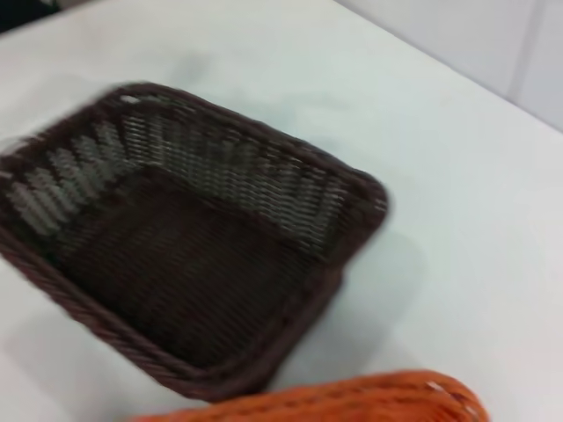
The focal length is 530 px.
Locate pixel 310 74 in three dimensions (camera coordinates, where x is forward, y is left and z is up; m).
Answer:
(0.737, -0.031, 0.191)

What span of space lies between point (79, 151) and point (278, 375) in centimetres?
30.5

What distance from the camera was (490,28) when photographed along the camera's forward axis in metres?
0.660

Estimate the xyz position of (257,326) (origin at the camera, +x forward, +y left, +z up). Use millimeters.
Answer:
(489, 28, -105)

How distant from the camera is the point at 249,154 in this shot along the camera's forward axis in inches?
20.58

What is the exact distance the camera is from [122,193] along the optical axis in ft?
1.951

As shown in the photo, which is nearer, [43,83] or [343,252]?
[343,252]

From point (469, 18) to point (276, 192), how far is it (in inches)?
14.20

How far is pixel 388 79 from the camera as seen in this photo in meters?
0.727

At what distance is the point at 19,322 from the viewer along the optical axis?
0.513 metres

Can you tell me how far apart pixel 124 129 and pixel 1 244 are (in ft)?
0.602

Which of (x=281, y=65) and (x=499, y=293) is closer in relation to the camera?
(x=499, y=293)

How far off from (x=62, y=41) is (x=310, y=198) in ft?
1.718

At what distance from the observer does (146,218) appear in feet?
1.912

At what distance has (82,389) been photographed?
464 mm

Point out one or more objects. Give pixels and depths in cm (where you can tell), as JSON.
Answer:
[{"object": "brown basket", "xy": [353, 189], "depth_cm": 47.5}, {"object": "orange basket", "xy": [353, 403]}]

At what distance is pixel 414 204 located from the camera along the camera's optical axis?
23.11 inches
